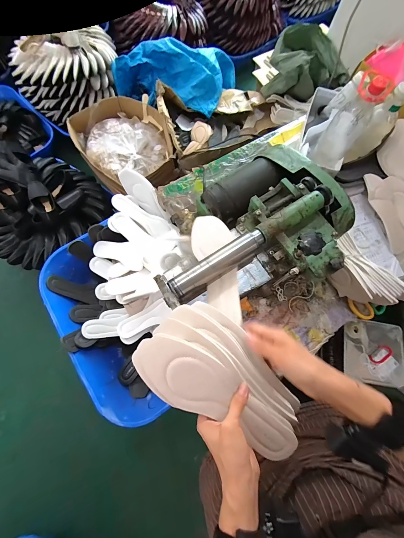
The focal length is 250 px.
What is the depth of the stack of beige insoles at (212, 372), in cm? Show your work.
Edge pixels: (142, 340), (293, 453)
Real size ≈ 27.1 cm
Apparent size = √((293 - 142)² + (453 - 340)²) = 189 px
Depth = focal length · real size / apparent size = 250 · 27.1 / 189 = 35.8 cm
